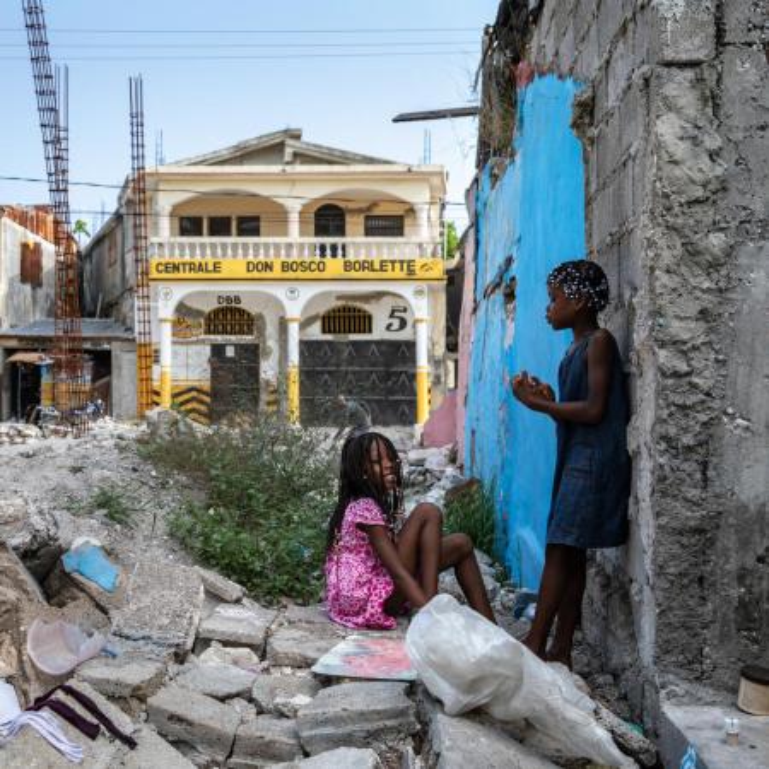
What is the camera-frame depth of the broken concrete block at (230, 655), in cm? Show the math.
Edges: (198, 655), (262, 668)
Actual size parallel to the image plane ≈ 26.1 cm
Size in pixels = sqrt((262 - 198)^2 + (668 - 655)^2) = 65 px
Focal length ≈ 930 px
Depth = focal length * actual size / size in pixels = 930 * 26.1 / 65 = 373.4 cm
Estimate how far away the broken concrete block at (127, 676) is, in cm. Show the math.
Edges: (76, 674), (164, 680)
Actual size parallel to the image plane ≈ 29.0 cm
Size in pixels = sqrt((164 - 76)^2 + (680 - 674)^2) = 88 px
Depth = focal length * actual size / size in pixels = 930 * 29.0 / 88 = 306.5 cm
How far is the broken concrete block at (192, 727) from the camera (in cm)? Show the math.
Edges: (146, 701), (234, 737)
Actual size parallel to the image plane ≈ 30.2 cm
Size in pixels = sqrt((234 - 146)^2 + (737 - 701)^2) = 95 px
Depth = focal length * actual size / size in pixels = 930 * 30.2 / 95 = 295.6 cm
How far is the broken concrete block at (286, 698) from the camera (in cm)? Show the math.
Edges: (252, 686), (319, 689)
Actual size parallel to the image plane ≈ 23.7 cm
Size in pixels = sqrt((319 - 252)^2 + (689 - 686)^2) = 67 px
Depth = focal length * actual size / size in pixels = 930 * 23.7 / 67 = 329.0 cm
